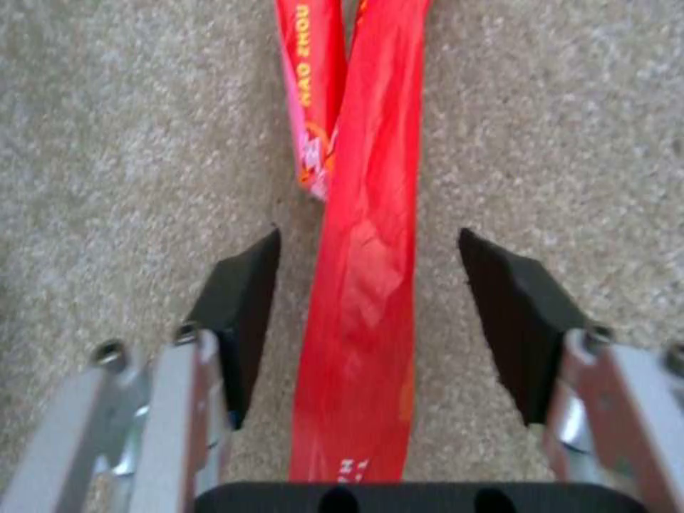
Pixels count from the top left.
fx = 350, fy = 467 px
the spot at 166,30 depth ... 209 mm
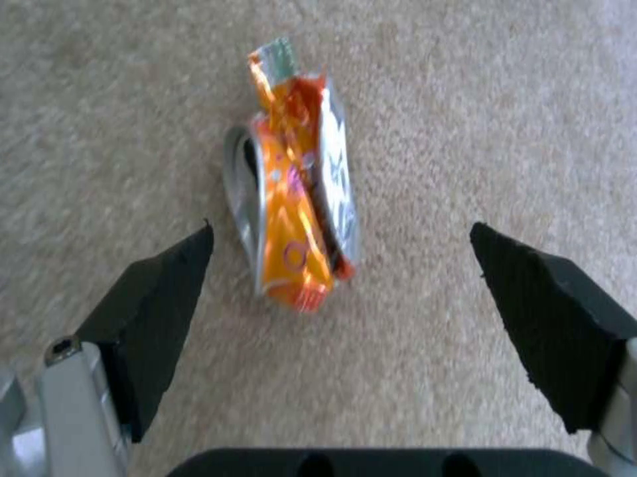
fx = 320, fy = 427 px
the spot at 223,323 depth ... 160 mm
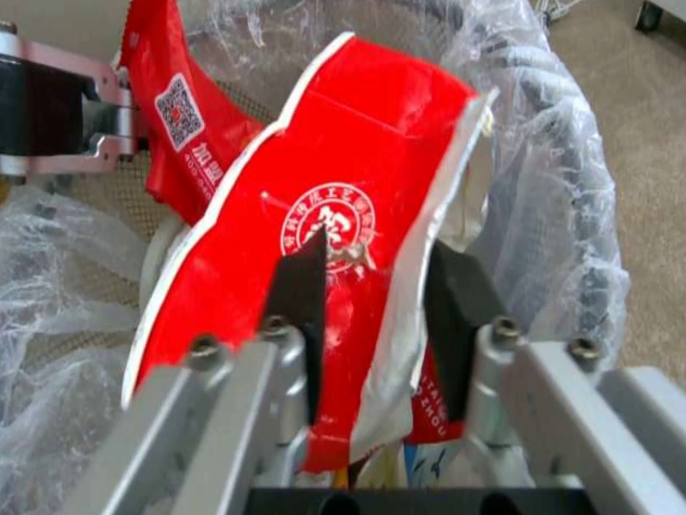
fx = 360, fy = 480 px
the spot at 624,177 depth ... 623 mm
